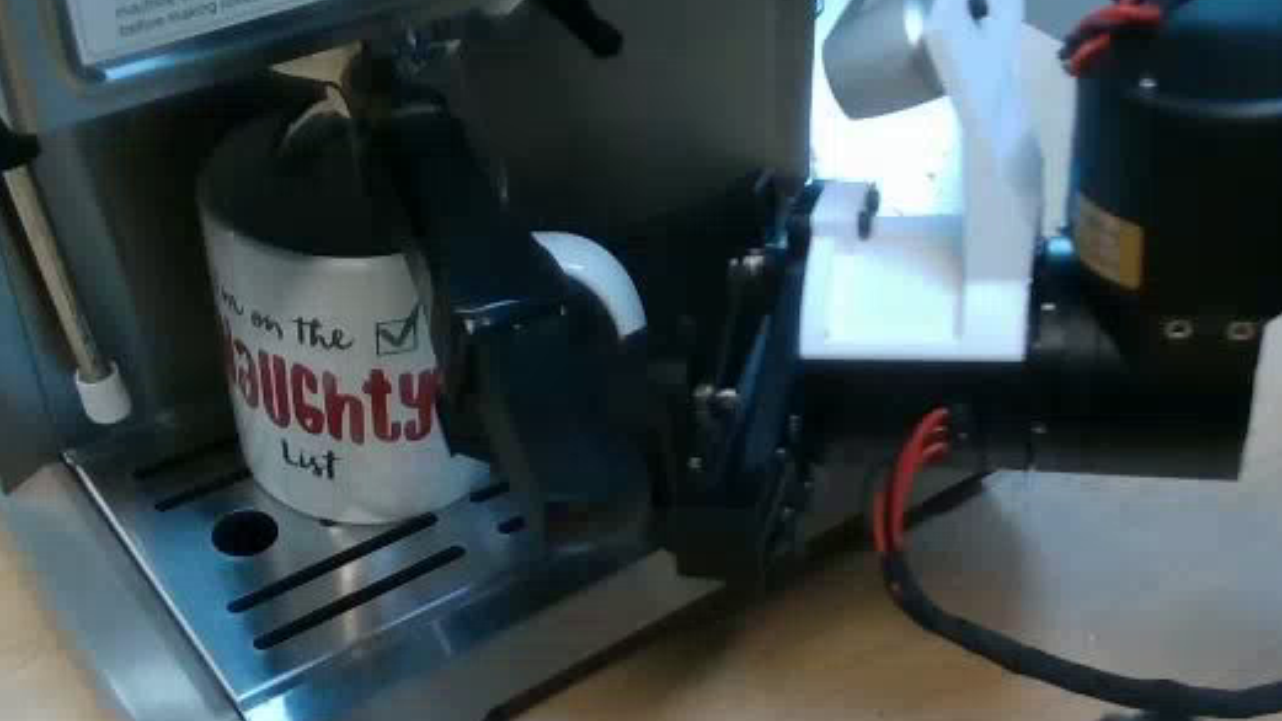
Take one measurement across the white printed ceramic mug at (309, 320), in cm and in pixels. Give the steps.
Physical span ≈ 11.3 cm
Edges: (236, 133), (388, 520)
Apparent span = √((388 - 236)² + (520 - 133)²) = 416 px
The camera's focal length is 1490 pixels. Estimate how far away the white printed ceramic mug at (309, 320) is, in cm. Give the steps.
Depth = focal length · physical span / apparent span = 1490 · 11.3 / 416 = 40.5 cm
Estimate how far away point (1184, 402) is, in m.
0.325
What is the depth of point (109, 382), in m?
0.418
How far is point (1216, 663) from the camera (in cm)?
48.3
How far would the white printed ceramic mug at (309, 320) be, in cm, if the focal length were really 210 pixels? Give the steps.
Depth = focal length · physical span / apparent span = 210 · 11.3 / 416 = 5.7 cm
